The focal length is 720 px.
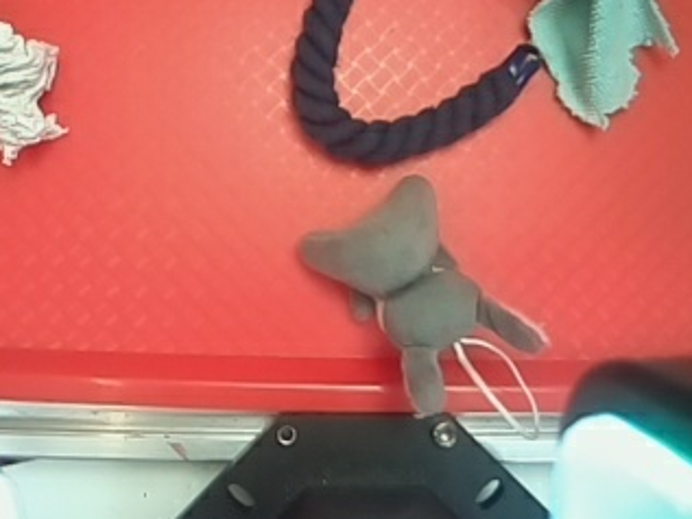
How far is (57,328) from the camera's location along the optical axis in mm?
270

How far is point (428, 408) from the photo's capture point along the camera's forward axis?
25.7 cm

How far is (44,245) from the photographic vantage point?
26.9 centimetres

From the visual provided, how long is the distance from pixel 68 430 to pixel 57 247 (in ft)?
0.227

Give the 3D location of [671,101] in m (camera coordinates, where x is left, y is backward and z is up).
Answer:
(-0.130, -0.286, 0.062)

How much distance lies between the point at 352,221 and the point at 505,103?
0.074m

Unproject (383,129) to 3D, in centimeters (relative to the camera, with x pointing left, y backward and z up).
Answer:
(-1.4, -27.2, 4.9)

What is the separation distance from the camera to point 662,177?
0.941 ft

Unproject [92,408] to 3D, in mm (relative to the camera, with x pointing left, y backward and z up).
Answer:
(95, -270, -57)

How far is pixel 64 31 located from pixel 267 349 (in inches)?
5.81

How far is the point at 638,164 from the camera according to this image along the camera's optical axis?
0.286 metres

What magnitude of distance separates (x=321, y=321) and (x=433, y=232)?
0.182 ft

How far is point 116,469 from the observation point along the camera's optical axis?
0.898ft

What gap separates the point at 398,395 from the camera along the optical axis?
26.9 cm

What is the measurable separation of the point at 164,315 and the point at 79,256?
40 millimetres

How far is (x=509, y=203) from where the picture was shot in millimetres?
281

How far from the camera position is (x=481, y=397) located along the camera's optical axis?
270 millimetres

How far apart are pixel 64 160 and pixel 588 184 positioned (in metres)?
0.204
